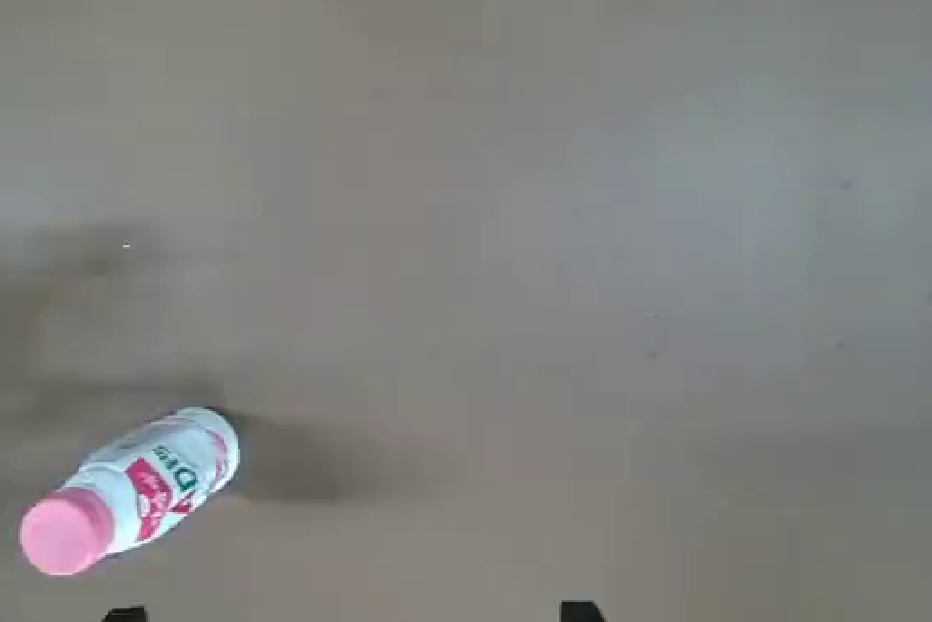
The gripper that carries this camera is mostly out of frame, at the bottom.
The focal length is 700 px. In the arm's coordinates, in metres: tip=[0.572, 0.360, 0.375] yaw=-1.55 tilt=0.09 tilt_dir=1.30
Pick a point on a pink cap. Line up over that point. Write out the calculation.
Pink cap: at (65, 532)
Spot straight below the gripper: (432, 395)
Offset right in the image ~ -0.169 m
Offset up in the image ~ -0.041 m
Image right, in the arm's axes = (cos(yaw), sin(yaw)) = (cos(-1.55), sin(-1.55)) = (0.021, -1.000)
Image up, in the arm's axes = (-sin(yaw), cos(yaw)) = (1.000, 0.021)
Move = offset right * image right + offset up * image up = -0.169 * (0.021, -1.000) + (-0.041) * (1.000, 0.021) = (-0.045, 0.168) m
New position = tip + move = (0.572, 0.360) + (-0.045, 0.168) = (0.527, 0.528) m
Distance to move = sqrt((-0.045)**2 + 0.168**2) = 0.174 m
Already lined up (within 0.02 m)? 0.174 >= 0.02, so no
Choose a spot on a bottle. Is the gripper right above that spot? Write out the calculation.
Bottle: at (137, 487)
Spot straight below the gripper: (432, 395)
Offset right in the image ~ -0.154 m
Offset up in the image ~ -0.031 m
Image right, in the arm's axes = (cos(yaw), sin(yaw)) = (cos(-1.55), sin(-1.55)) = (0.021, -1.000)
Image up, in the arm's axes = (-sin(yaw), cos(yaw)) = (1.000, 0.021)
Move = offset right * image right + offset up * image up = -0.154 * (0.021, -1.000) + (-0.031) * (1.000, 0.021) = (-0.034, 0.153) m
New position = tip + move = (0.572, 0.360) + (-0.034, 0.153) = (0.538, 0.513) m
Distance to move = sqrt((-0.034)**2 + 0.153**2) = 0.157 m
Lined up (within 0.02 m)? 0.157 >= 0.02, so no
